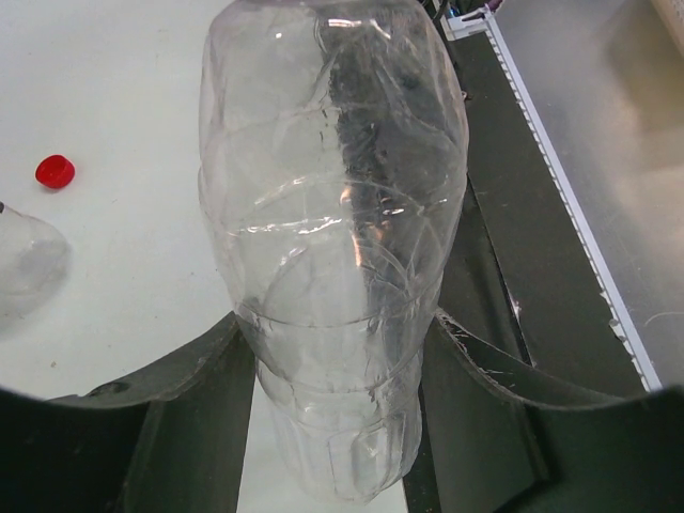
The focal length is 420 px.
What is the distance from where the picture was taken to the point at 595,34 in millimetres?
357

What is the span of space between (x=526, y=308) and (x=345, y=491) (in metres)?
0.181

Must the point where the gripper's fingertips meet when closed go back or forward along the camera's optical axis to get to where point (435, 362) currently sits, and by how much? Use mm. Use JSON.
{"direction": "back", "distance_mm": 34}

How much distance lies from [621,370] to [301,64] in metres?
0.258

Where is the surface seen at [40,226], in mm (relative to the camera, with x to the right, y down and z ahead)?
(-246, -27, 333)

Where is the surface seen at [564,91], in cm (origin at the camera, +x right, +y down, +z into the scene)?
(17.9, -13.8, 33.9)

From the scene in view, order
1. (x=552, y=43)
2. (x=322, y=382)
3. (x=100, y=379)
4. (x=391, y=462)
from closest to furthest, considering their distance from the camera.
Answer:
(x=322, y=382), (x=391, y=462), (x=100, y=379), (x=552, y=43)

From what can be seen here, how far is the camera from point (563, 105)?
33.4 cm

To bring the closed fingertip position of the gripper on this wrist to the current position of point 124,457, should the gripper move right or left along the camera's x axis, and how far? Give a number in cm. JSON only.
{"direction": "left", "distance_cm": 2.8}

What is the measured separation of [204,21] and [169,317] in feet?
1.101

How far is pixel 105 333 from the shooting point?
32.0 centimetres

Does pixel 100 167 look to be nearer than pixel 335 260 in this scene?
No

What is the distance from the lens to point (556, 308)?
269mm

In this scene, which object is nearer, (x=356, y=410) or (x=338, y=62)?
(x=338, y=62)

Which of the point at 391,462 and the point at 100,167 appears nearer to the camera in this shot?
the point at 391,462

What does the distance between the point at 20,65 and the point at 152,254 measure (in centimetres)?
33.2

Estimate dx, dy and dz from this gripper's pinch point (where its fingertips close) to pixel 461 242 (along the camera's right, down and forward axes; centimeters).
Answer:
(8.5, -3.0, 15.0)

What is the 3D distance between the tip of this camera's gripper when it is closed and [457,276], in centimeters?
16.2

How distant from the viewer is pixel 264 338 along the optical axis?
10.8 cm

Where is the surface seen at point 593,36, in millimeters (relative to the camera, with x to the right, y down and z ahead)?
(214, -192, 356)

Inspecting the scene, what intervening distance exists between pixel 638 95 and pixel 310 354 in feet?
1.178

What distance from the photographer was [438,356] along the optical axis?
11.2cm

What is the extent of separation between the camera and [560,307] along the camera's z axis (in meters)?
0.269

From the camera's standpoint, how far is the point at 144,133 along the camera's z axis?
15.76 inches

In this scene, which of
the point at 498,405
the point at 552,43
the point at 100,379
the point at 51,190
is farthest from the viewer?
the point at 51,190

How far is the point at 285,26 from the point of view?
0.319ft

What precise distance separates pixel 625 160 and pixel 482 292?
15.0 centimetres
